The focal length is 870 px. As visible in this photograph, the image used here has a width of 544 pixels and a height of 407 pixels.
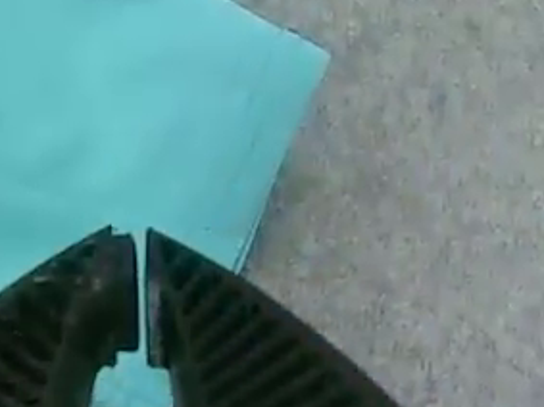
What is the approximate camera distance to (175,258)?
13.0 centimetres

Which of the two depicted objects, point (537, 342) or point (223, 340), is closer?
point (223, 340)

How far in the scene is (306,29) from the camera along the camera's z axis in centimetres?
37.1

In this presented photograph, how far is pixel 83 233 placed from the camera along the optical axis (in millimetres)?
278

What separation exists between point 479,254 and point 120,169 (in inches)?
7.74

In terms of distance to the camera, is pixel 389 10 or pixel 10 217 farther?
pixel 389 10

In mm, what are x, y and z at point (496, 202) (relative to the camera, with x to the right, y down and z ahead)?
(104, -1, 420)

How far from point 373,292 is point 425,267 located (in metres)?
0.03

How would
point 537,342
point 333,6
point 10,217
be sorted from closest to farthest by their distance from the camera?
point 10,217 < point 333,6 < point 537,342

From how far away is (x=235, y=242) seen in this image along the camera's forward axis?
29.4cm

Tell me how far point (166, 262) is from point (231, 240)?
0.16 metres

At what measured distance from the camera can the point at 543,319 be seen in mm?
430

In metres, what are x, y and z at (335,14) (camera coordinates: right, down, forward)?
(0.028, -0.082, 0.378)

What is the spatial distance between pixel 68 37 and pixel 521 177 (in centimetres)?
24.2

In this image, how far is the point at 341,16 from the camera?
1.247ft

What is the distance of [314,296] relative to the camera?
366 mm

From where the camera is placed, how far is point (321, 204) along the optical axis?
370 mm

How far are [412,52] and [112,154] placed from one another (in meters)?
0.17

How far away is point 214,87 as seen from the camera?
28.8cm

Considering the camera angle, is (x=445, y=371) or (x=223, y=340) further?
(x=445, y=371)

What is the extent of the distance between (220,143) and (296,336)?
0.603ft

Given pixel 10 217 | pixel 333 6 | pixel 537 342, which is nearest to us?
pixel 10 217

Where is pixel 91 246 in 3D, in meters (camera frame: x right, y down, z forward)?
(-0.027, 0.007, 0.130)
